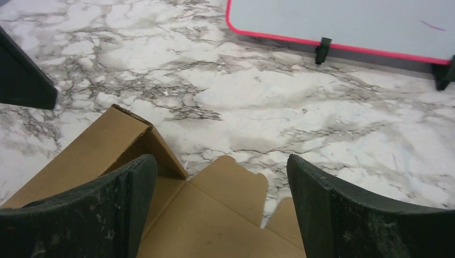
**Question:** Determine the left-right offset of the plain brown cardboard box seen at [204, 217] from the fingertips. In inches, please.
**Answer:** 0.7 inches to the left

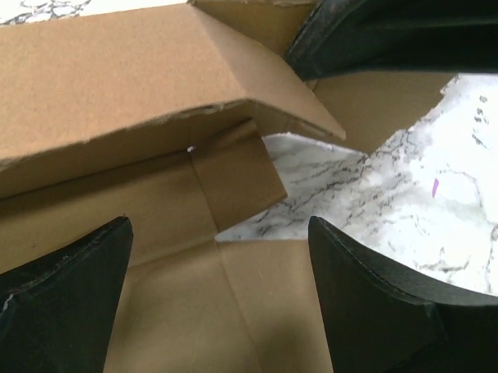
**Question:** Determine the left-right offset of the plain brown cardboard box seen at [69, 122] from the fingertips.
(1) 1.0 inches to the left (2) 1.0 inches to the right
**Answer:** (1)

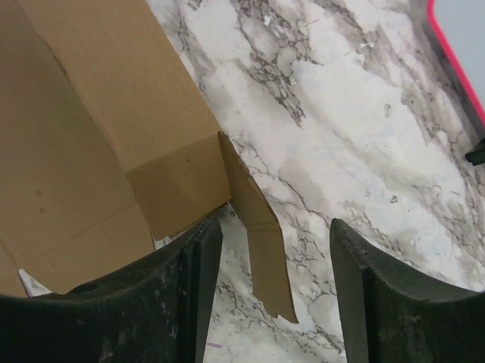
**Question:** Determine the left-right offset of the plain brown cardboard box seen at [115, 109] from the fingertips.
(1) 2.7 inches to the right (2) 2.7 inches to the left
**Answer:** (2)

